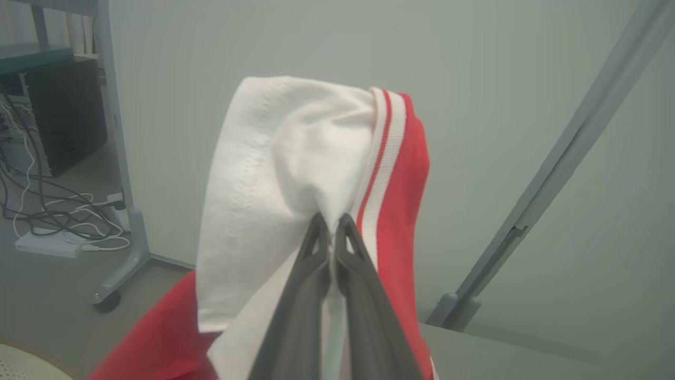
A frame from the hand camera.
nearest to cam (the caster at 106,302|the point at 122,215):
The caster at 106,302
the point at 445,72 z-depth:
48 centimetres
Euclidean distance the point at 509,191 to the caster at 106,302:
103 centimetres
the point at 504,21 vs the point at 509,191 farther:
The point at 509,191
